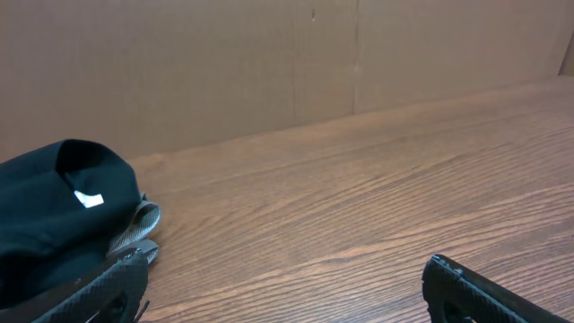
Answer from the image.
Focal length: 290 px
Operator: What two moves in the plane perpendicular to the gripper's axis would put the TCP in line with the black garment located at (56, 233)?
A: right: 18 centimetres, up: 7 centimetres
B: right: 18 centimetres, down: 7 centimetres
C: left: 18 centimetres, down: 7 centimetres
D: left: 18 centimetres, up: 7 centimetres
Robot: C
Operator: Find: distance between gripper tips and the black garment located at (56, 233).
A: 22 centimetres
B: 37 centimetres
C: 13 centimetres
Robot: A
